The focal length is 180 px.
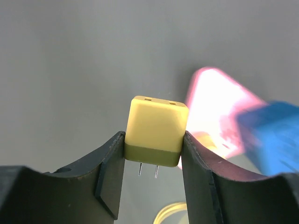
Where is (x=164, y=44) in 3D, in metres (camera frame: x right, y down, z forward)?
(0.018, -0.100, 0.268)

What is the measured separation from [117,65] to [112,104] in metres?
0.060

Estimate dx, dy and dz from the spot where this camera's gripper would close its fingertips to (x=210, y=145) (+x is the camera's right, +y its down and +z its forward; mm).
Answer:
(73, 23, 82)

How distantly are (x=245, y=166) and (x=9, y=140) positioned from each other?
15.25 inches

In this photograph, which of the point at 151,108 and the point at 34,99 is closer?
the point at 151,108

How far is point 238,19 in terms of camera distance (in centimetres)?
25.3

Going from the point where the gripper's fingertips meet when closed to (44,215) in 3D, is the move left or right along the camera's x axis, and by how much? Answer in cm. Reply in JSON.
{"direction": "left", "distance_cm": 2.8}

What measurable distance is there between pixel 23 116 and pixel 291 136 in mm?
371

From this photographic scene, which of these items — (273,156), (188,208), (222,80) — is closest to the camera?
(188,208)

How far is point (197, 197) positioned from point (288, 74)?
0.826 feet

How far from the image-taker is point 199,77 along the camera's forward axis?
0.217 m

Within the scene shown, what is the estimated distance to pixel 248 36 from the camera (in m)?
0.253

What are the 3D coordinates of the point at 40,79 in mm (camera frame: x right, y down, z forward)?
(-181, -54, 295)

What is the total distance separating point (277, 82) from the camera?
0.830 ft

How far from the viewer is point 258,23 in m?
0.250

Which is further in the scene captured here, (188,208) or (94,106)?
(94,106)

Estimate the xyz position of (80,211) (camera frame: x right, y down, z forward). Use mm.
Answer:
(-25, 35, 63)

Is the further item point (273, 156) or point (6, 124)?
point (6, 124)

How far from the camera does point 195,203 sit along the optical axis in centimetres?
9.3

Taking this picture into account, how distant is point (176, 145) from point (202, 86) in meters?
0.115

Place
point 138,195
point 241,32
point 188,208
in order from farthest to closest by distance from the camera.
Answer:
point 138,195 → point 241,32 → point 188,208

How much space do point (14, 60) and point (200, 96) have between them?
0.305m

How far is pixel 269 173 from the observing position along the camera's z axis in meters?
0.181

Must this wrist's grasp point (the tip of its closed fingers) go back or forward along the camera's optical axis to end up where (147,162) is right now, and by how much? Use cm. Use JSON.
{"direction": "back", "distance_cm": 2.1}

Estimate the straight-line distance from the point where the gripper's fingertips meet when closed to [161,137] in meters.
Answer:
0.026

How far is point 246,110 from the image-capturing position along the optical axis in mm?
207

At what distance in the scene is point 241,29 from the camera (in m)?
0.254
